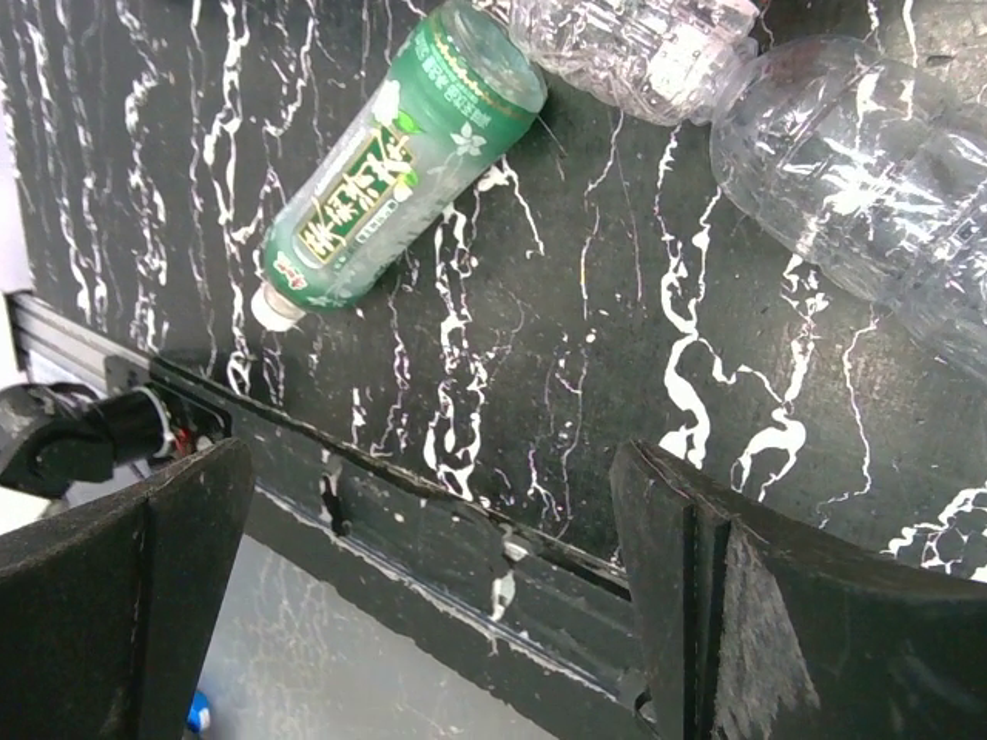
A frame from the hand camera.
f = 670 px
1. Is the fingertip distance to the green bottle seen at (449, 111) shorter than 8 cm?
no
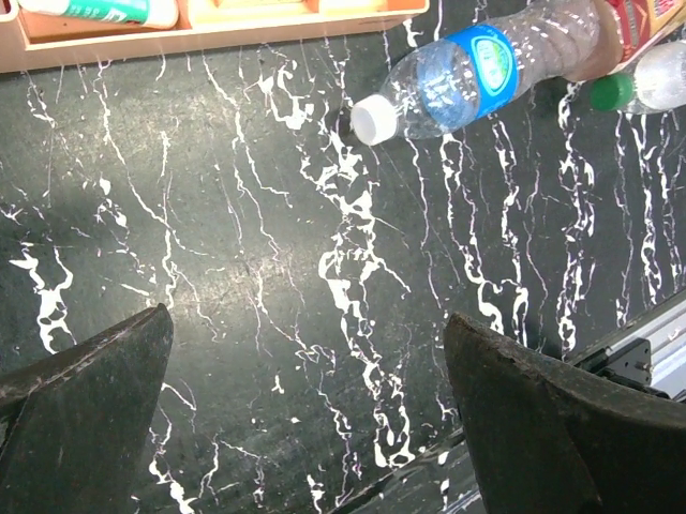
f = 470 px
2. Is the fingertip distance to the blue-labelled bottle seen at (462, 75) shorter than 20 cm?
no
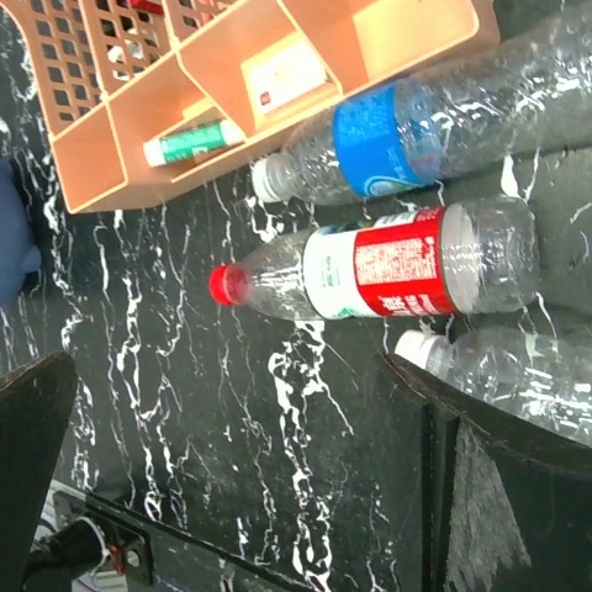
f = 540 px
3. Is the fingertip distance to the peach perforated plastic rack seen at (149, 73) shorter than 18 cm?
no
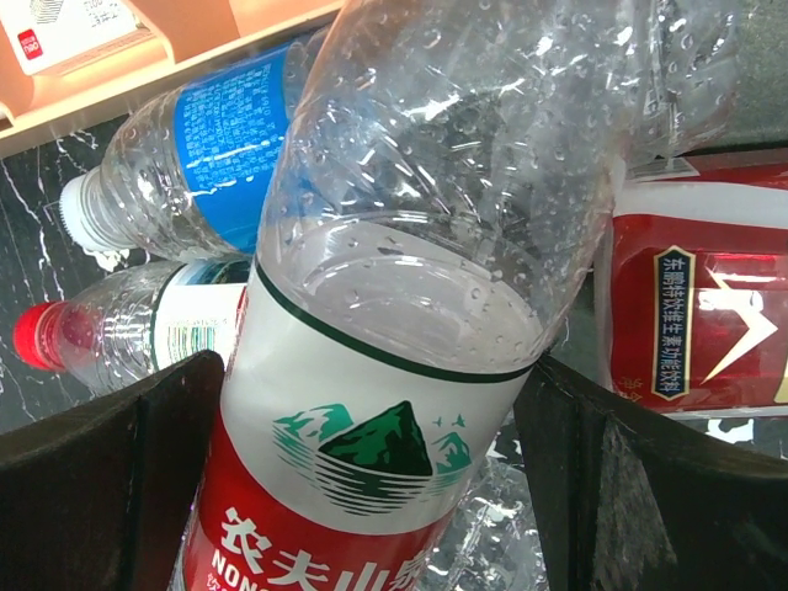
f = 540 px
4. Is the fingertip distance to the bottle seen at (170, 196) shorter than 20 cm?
yes
